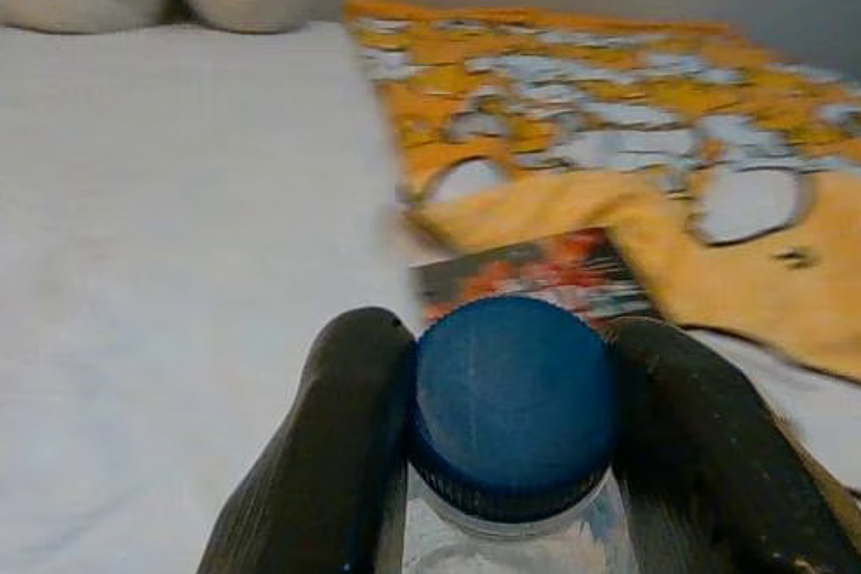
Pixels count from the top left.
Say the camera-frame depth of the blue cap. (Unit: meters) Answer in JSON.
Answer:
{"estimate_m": 0.085}
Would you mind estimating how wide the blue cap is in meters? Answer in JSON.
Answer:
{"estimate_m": 0.025}
